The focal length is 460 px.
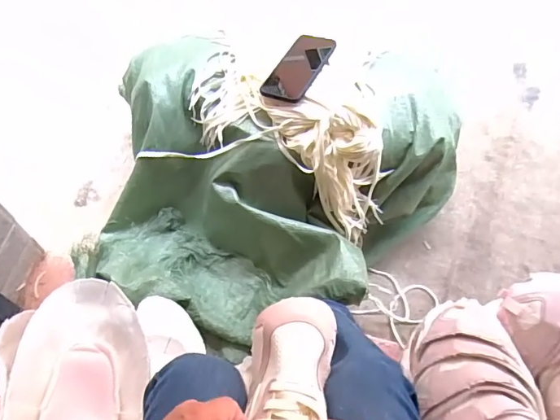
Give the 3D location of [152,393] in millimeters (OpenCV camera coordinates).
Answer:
(-132, 190, 472)

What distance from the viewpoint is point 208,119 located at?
889 mm

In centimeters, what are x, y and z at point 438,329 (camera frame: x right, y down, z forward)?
(23.7, 17.9, 70.1)

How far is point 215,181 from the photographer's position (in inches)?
34.13

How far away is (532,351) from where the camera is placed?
0.690 m

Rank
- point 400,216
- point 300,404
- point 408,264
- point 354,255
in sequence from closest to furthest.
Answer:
point 300,404, point 354,255, point 400,216, point 408,264

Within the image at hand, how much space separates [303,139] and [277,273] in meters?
0.286

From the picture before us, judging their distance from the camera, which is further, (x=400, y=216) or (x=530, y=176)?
(x=530, y=176)

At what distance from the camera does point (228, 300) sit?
91.1 cm

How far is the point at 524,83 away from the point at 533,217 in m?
0.509

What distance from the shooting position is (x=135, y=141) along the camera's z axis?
949mm

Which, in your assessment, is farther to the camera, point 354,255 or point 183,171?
point 183,171

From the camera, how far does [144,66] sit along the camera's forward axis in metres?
0.944

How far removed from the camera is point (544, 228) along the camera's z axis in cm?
109.2

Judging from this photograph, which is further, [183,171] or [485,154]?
[485,154]

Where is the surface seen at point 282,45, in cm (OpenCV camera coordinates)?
(0.3, -31.9, 89.2)

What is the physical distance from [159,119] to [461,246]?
0.713 meters

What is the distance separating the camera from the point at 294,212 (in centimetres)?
91.4

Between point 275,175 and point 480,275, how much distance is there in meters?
0.516

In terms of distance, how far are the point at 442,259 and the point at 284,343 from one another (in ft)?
2.275

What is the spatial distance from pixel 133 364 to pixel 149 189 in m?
0.477

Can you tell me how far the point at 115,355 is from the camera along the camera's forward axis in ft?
1.774

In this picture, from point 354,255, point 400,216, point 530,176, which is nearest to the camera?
point 354,255
